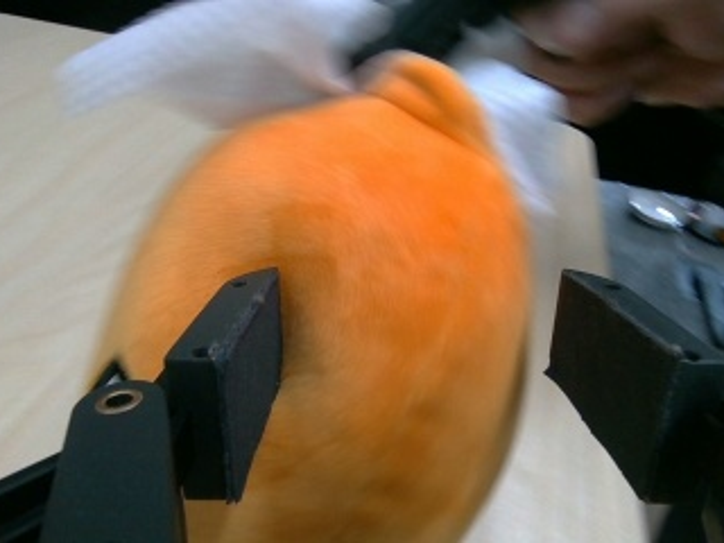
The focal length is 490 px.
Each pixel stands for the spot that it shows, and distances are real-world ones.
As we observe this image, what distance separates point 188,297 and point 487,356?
0.07 meters

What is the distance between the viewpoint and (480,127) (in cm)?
12.4

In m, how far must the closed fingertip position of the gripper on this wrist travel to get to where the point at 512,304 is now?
0.02

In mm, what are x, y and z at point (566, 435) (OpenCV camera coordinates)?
(81, 65, 192)

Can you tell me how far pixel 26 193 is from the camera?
27.9 centimetres

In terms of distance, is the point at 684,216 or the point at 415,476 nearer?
the point at 415,476

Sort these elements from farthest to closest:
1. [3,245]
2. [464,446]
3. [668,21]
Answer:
[3,245], [668,21], [464,446]

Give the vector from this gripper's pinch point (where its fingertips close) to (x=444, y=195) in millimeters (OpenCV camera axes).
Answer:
(7, -26, 4)

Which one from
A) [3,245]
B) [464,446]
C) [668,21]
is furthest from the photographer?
[3,245]

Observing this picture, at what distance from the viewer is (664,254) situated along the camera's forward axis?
1457 mm

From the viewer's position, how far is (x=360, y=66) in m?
0.13

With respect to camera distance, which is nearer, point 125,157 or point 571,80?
point 571,80

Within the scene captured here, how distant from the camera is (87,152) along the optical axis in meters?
0.32

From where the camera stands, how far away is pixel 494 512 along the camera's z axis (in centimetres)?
16.7

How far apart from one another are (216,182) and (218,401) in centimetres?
6.6

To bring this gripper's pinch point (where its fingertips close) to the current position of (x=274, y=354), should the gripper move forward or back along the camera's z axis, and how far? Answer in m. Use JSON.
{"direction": "back", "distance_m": 0.019}

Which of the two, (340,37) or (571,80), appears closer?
(340,37)

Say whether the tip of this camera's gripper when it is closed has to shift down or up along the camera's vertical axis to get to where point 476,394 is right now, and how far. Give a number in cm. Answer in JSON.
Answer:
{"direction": "down", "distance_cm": 2.1}

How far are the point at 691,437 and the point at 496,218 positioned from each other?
2.61 inches

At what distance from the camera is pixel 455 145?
0.12 meters

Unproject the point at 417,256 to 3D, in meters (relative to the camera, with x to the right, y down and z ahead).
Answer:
(0.013, -0.003, 0.112)

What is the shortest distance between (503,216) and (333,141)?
0.04 meters

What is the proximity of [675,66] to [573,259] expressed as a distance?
0.11 metres

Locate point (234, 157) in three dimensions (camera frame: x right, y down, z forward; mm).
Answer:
(-31, -28, 121)

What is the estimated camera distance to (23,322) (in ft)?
0.70

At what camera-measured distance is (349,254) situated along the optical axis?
0.370ft
